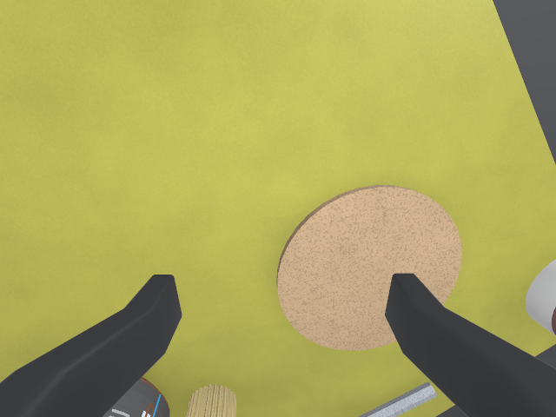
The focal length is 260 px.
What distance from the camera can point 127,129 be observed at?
105 mm

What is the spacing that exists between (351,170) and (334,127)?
21mm

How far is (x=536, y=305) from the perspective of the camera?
154 millimetres

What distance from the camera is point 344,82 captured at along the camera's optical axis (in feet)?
0.355

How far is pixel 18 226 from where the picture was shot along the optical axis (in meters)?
0.114

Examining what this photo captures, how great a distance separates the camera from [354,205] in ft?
0.403

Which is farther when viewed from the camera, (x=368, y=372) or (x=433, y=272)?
(x=368, y=372)

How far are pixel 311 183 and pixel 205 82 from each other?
0.061m

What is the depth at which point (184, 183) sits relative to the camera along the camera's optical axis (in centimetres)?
11.5

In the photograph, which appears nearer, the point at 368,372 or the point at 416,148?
the point at 416,148

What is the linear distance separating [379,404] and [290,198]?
0.163 meters

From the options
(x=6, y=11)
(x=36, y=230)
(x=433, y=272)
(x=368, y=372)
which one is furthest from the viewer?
(x=368, y=372)

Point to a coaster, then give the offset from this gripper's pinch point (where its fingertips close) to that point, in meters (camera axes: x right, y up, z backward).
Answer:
[361, 262], offset (0.041, 0.007, -0.030)

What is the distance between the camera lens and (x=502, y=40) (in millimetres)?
109

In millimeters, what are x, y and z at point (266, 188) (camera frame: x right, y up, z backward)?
(-5, 9, -120)

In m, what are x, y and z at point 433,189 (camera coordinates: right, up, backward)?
(0.076, 0.009, -0.129)

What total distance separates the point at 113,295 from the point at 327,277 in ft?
0.353

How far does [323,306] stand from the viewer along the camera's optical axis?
0.462ft
